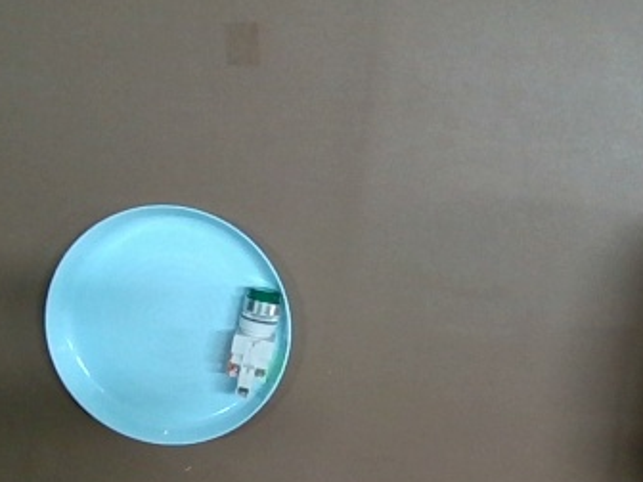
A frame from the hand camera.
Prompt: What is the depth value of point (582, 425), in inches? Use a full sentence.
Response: In camera coordinates, point (582, 425) has a depth of 22.7 inches.

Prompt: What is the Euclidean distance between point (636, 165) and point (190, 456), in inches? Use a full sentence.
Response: Between point (636, 165) and point (190, 456), the distance is 16.3 inches.

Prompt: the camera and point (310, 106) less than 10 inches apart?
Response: No

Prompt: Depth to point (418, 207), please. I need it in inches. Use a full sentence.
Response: The distance between the lens and point (418, 207) is 22.3 inches.

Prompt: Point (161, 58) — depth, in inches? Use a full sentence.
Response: From the lens, point (161, 58) is about 22.1 inches away.

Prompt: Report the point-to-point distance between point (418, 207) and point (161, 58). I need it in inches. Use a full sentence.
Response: As the crow flies, point (418, 207) to point (161, 58) is 8.5 inches.

